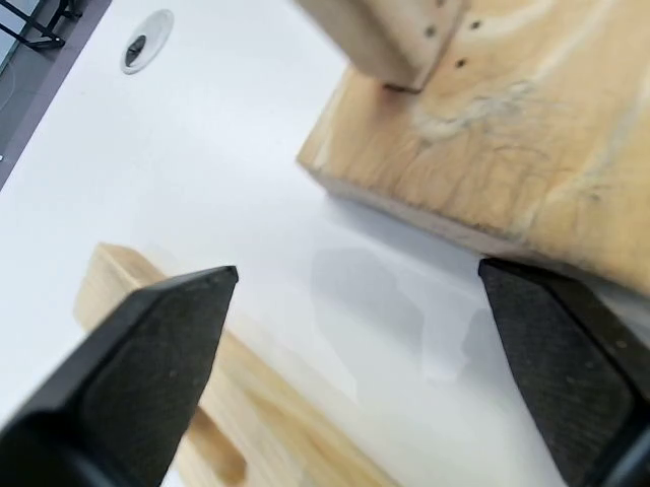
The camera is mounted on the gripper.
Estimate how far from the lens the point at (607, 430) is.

5.1cm

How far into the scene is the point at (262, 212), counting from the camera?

15.6cm

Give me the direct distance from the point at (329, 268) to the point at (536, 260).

7.6cm

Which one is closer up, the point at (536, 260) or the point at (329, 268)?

The point at (536, 260)

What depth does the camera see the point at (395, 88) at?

9.8cm

